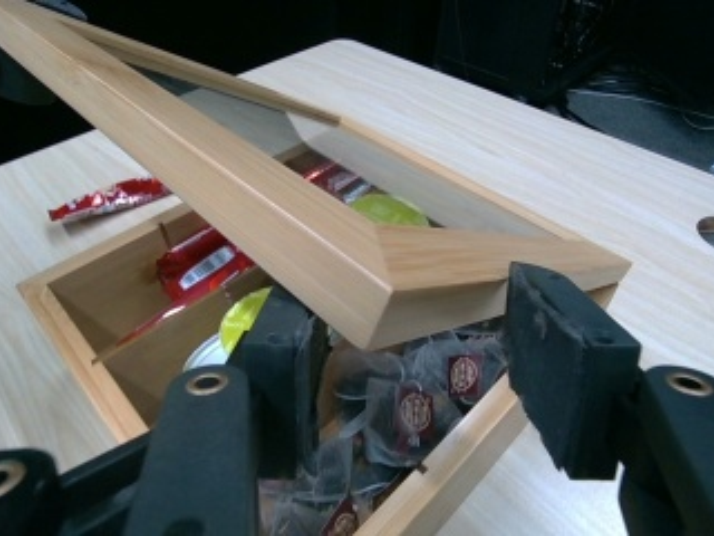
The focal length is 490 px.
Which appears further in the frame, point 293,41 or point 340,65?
point 293,41

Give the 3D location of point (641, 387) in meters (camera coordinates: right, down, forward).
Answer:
(0.040, 0.017, 0.066)

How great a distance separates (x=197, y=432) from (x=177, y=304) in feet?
0.69

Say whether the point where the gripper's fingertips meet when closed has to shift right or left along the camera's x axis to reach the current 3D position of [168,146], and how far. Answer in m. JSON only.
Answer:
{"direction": "left", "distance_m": 0.056}

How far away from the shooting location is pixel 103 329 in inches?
11.88

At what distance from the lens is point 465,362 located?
22.9 centimetres

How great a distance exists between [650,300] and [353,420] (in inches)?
9.66

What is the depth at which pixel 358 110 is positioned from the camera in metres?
0.55

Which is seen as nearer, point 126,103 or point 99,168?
point 126,103

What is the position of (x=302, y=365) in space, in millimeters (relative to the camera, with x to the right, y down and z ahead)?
(-8, 15, 73)

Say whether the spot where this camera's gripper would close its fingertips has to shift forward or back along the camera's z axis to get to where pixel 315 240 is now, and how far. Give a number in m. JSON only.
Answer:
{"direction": "back", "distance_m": 0.028}

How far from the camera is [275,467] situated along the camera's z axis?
0.07 metres

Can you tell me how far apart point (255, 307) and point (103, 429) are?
128mm

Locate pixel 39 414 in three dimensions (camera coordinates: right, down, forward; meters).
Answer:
(-0.188, 0.087, 0.292)

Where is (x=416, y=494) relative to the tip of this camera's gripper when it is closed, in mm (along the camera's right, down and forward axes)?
(9, 78, 68)

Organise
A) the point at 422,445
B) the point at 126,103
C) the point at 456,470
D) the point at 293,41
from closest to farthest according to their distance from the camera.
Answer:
1. the point at 126,103
2. the point at 456,470
3. the point at 422,445
4. the point at 293,41

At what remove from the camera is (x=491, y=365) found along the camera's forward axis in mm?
228

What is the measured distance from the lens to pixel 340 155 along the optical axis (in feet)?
1.04

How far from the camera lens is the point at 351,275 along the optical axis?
0.08m

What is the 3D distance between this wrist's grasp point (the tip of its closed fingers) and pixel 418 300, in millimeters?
30

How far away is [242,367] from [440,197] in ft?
0.81

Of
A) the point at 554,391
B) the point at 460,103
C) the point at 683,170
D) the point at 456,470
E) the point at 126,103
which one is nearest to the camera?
the point at 554,391

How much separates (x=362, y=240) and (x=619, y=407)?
50mm

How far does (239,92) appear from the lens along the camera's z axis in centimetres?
28.4

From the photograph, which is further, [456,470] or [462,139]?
[462,139]

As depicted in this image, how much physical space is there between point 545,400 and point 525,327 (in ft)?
0.04

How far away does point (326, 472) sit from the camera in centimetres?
21.8
